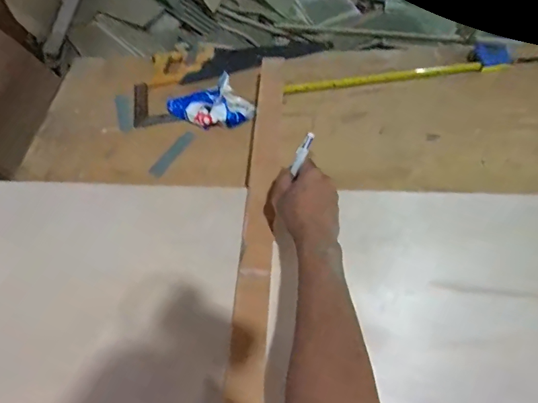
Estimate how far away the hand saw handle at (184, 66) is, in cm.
89.6
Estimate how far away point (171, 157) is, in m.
0.757
